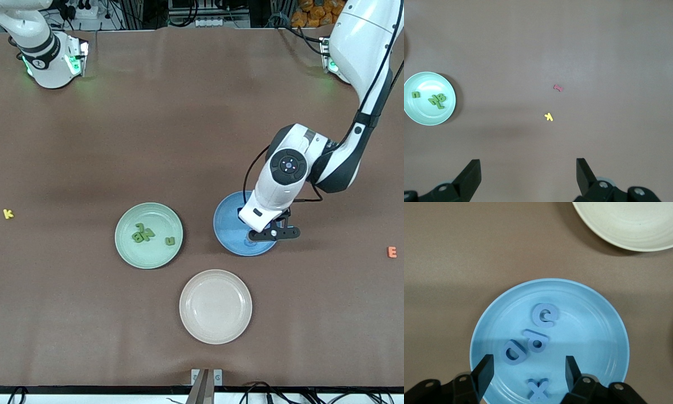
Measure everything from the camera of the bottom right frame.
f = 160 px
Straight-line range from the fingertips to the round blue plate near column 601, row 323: 11.0 cm.
